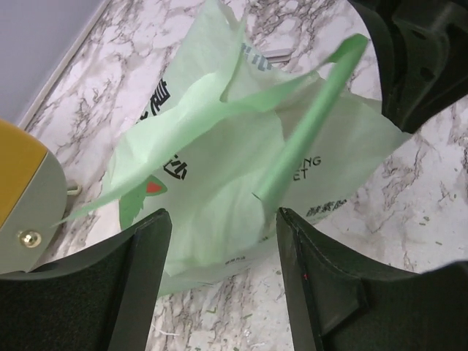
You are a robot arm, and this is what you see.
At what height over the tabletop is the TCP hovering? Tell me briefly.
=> To bring its tips level with the tabletop, the hand must descend 8.7 inches.
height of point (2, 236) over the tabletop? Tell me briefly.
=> Point (2, 236) is 3.5 inches above the tabletop.
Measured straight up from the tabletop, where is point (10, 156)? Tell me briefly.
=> Relative to the tabletop, the height of point (10, 156) is 5.2 inches.
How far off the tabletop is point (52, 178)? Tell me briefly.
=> Relative to the tabletop, the height of point (52, 178) is 2.8 inches.
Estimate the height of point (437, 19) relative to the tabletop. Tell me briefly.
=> Relative to the tabletop, the height of point (437, 19) is 10.5 inches.
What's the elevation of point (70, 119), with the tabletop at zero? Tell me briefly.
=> Measured up from the tabletop, point (70, 119) is at 0.0 inches.
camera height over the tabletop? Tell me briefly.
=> The camera is 14.3 inches above the tabletop.
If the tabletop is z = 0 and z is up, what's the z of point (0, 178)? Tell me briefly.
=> Point (0, 178) is 5.0 inches above the tabletop.
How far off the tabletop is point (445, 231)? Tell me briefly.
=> Measured up from the tabletop, point (445, 231) is at 0.0 inches.
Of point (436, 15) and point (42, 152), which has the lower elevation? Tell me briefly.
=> Of point (436, 15) and point (42, 152), point (42, 152) is lower.
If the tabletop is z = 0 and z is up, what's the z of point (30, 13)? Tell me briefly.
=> Relative to the tabletop, the height of point (30, 13) is 3.0 inches.
